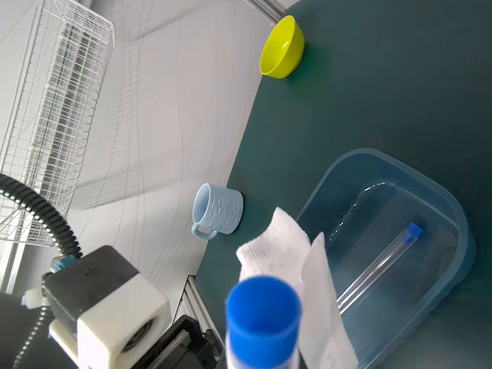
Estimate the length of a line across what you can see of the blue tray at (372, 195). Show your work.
Physical size ≈ 16.3 cm
Edges: (309, 198), (427, 315)
Size in the image = √((427 - 309)² + (315 - 198)²) = 166 px
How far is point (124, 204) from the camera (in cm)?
60.5
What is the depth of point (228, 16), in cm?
61.0
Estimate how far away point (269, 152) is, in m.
0.55
